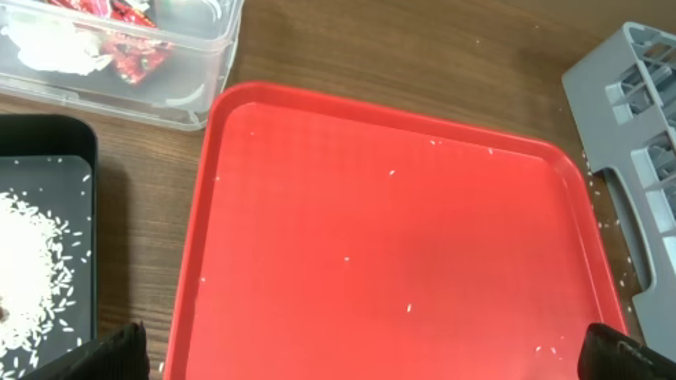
**Question:** farther from camera: the surface at (99, 313) than the surface at (472, 344)? Answer yes or no.
**Answer:** No.

**Question:** Give the depth of the surface at (523, 134) relative to the camera. Use cm. Digits only.
**Answer:** 52.1

**Question:** For this image, determine the depth of the surface at (638, 18). Use cm. Digits only.
**Answer:** 64.6

